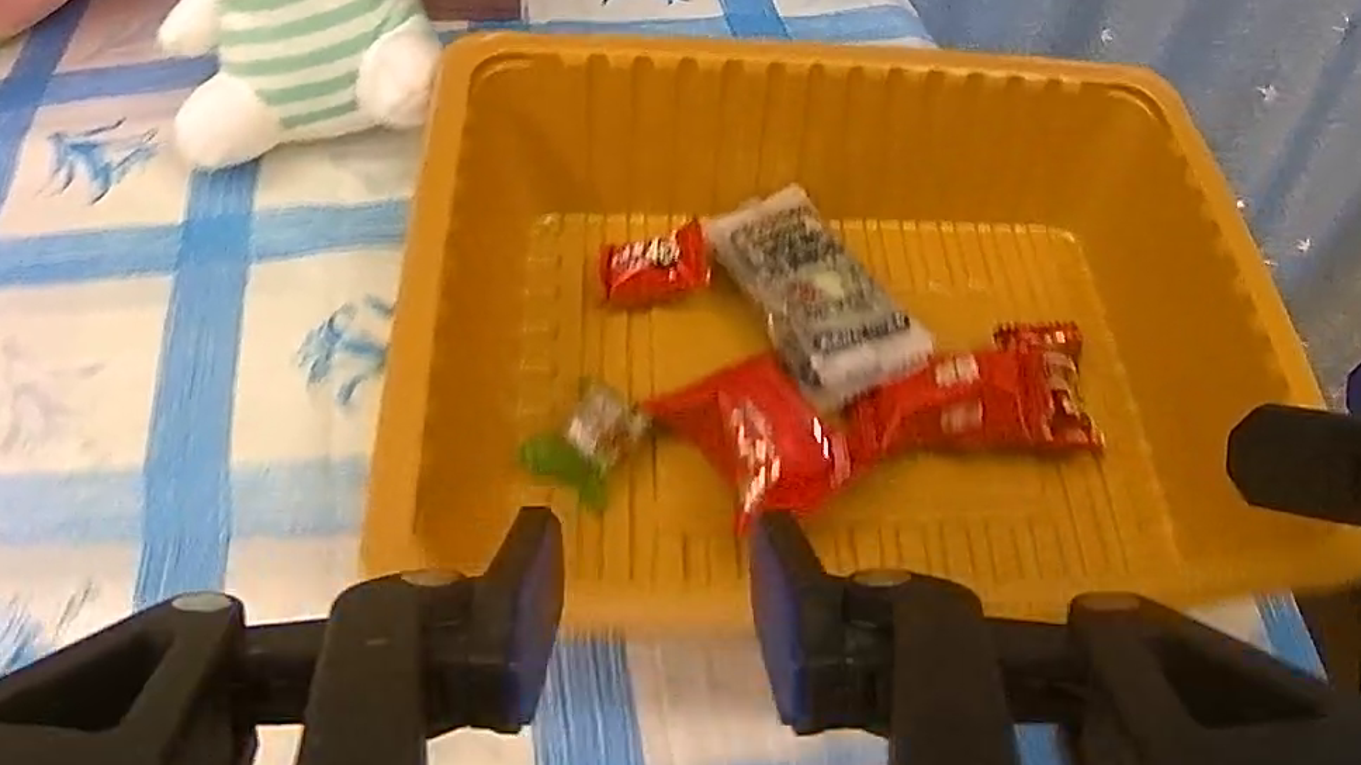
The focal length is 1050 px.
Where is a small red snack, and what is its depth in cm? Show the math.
Location: (653, 269)
Opposite edges: (600, 285), (709, 251)
Span in the image = sqrt((709 - 600)**2 + (285 - 251)**2) = 114 px
Actual span ~ 3.9 cm
Distance = focal length * actual span / span in the image = 1050 * 3.9 / 114 = 35.9 cm
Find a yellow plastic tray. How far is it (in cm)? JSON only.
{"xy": [459, 258], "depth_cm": 30.5}
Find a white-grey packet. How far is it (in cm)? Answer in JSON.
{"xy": [820, 296], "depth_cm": 34.1}
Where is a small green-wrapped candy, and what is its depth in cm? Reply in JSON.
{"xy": [584, 440], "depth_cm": 31.1}
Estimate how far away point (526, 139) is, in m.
0.371
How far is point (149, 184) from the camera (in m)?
0.392
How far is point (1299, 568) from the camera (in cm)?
24.2
